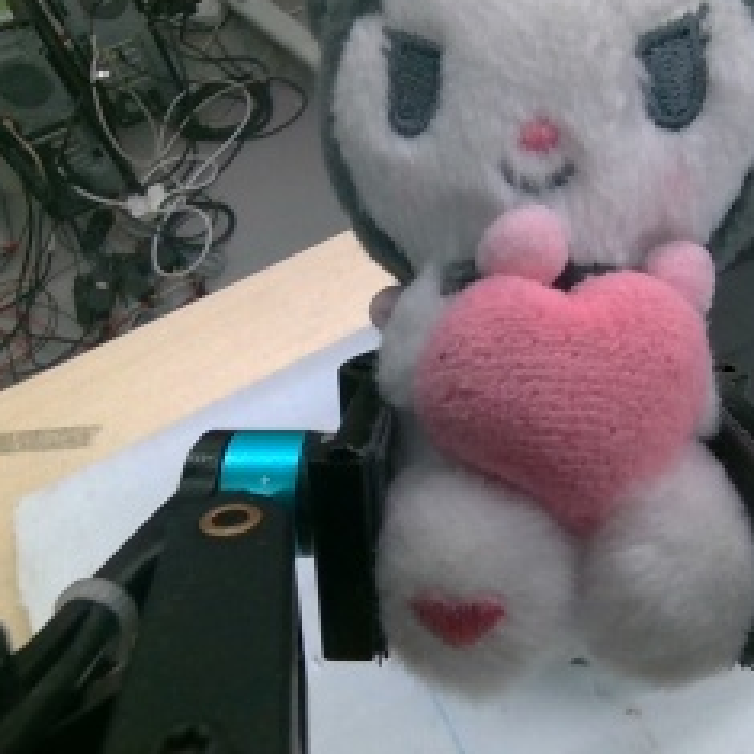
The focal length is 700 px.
**Question:** Is the pink heart seen at [559, 386] less than 1 cm wide from edge to edge?
**Answer:** Nope

**Question:** Does the plush toy seen at [559, 120] have to move left or right to be centred horizontally in the picture?
**Answer:** Left

**Question:** The pink heart seen at [559, 386] remains still. In the picture, must the plush toy seen at [559, 120] travel down or up to get to it?
**Answer:** Down

**Question:** Keeping the camera still, which direction would the pink heart seen at [559, 386] have to move to be centred left-to-right in the image? Answer left or right.
**Answer:** Left

